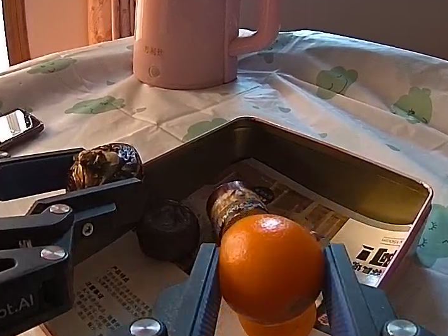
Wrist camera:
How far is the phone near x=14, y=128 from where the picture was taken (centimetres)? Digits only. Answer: 32.5
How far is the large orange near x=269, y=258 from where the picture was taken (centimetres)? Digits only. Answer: 10.4
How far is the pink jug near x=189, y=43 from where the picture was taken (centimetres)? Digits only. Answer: 42.8
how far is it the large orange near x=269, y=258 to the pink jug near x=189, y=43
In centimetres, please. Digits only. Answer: 37.2
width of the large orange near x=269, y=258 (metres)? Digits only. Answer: 0.030
